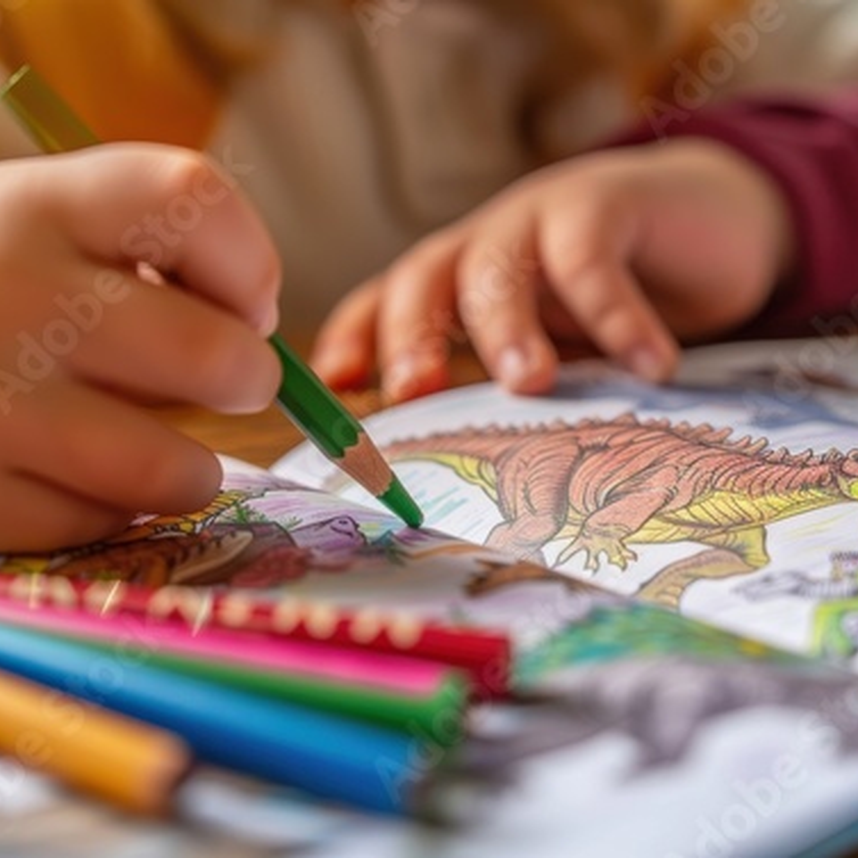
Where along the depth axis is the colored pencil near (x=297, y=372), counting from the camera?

44.4 cm.

